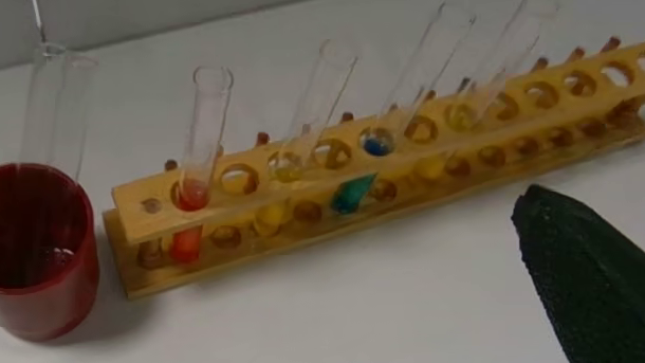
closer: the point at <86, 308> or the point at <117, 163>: the point at <86, 308>
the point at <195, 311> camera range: 43.5 centimeters
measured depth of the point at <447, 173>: 52.2 centimeters
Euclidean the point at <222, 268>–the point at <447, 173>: 18.3 centimeters
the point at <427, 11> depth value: 62.9 centimeters
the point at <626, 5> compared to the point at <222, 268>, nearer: the point at <222, 268>
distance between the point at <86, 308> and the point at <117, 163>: 12.2 centimeters
